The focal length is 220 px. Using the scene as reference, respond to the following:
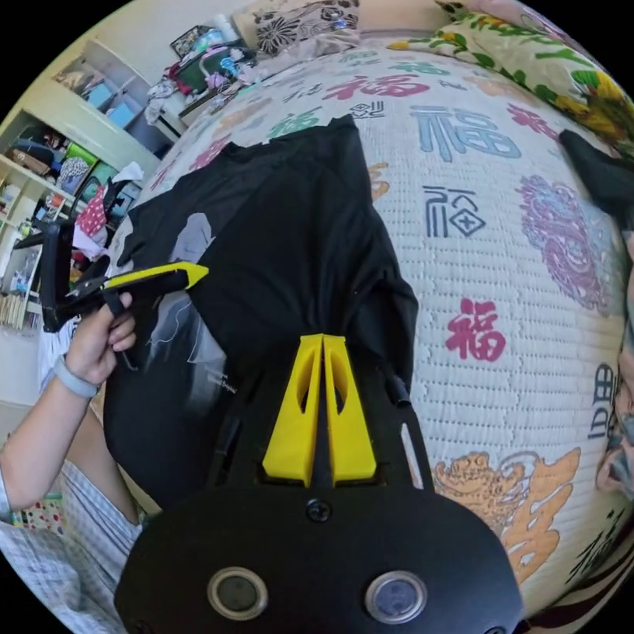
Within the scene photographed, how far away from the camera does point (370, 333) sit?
0.158 metres

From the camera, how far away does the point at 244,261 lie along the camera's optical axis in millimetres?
223

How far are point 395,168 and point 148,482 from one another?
21.37 inches

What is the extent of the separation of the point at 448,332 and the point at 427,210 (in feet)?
0.380

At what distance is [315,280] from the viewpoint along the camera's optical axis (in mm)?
182

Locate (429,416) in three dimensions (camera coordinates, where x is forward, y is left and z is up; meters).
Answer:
(0.132, -0.080, -0.069)

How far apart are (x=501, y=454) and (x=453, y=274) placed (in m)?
0.143

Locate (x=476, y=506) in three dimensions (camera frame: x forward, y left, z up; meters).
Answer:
(0.094, -0.120, -0.136)

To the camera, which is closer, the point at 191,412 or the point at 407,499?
the point at 407,499

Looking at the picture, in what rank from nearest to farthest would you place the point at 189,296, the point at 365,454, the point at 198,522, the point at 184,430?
1. the point at 198,522
2. the point at 365,454
3. the point at 184,430
4. the point at 189,296

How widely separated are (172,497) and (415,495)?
33.5 cm

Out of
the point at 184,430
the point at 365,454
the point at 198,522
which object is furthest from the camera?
the point at 184,430

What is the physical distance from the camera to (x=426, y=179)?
18.6 cm

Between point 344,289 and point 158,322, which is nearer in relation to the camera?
point 344,289

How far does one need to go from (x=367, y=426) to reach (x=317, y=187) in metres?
0.232

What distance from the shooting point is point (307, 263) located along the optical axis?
0.192 meters

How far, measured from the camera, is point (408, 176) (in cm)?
19.4

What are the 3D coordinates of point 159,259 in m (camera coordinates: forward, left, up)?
(0.322, 0.275, 0.108)

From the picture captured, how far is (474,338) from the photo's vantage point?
0.135m

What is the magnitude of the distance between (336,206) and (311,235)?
3.7cm

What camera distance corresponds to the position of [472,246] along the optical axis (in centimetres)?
15.3

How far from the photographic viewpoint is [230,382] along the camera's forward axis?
193mm

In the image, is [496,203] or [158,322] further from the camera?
[158,322]
